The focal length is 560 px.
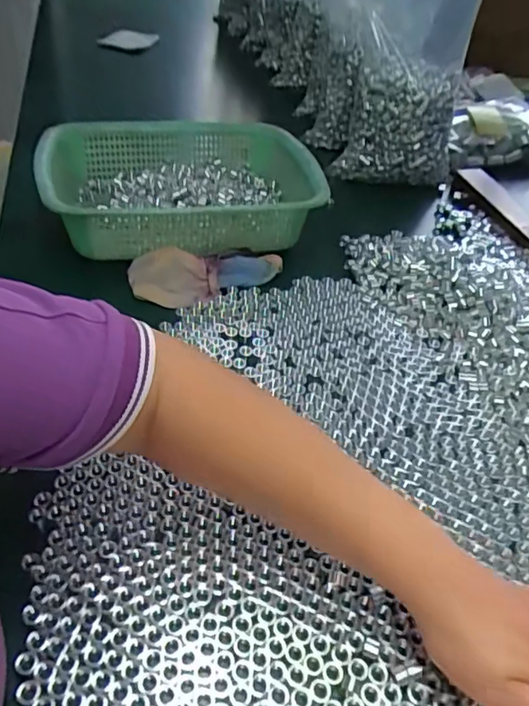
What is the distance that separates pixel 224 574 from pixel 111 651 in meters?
0.080

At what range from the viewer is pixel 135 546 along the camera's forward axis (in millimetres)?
375

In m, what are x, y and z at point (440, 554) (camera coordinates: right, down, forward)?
(0.095, 0.109, 0.302)

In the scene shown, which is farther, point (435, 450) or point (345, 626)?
point (435, 450)

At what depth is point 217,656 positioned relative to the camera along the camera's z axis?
330mm

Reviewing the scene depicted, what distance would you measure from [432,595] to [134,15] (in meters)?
1.341

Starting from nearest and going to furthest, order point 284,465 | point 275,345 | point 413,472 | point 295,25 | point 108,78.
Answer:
point 284,465
point 413,472
point 275,345
point 295,25
point 108,78

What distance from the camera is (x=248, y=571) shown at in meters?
0.371

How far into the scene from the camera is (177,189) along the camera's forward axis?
2.212 feet

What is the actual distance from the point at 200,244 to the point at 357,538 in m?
0.385

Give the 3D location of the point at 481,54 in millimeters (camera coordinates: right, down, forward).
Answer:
(455, -625, 1174)

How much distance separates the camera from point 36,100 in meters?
1.372

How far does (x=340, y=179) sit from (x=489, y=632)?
0.684 meters

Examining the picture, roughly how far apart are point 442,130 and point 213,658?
683 millimetres

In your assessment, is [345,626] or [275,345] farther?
[275,345]

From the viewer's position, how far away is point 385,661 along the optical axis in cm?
33.6

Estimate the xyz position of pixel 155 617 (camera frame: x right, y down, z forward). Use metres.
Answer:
(-0.067, 0.162, 0.343)

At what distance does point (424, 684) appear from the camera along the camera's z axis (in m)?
0.330

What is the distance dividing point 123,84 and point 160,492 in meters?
1.201

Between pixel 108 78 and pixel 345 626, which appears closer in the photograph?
pixel 345 626

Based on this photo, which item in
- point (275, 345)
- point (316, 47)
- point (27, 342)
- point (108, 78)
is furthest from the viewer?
point (108, 78)

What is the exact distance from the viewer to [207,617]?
0.346 meters

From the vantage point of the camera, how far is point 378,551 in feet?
1.008
